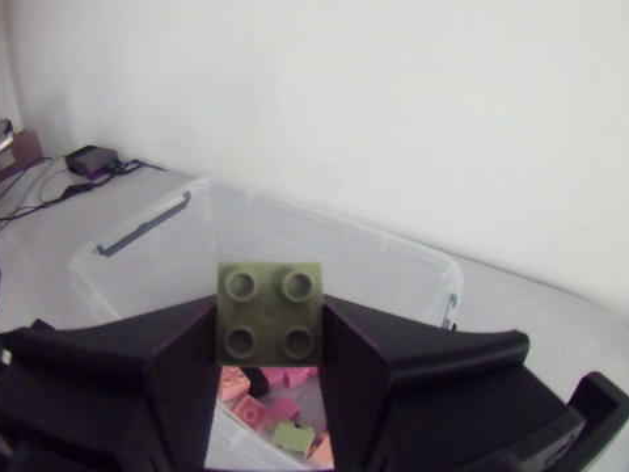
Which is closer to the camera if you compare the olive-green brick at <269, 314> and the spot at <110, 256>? The olive-green brick at <269, 314>.
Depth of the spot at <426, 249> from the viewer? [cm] 22.4 cm.
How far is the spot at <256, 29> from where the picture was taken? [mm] 423 mm.
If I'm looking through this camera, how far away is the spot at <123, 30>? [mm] 521 mm.
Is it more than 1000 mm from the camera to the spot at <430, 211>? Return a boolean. False
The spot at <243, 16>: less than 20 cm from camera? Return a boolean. False
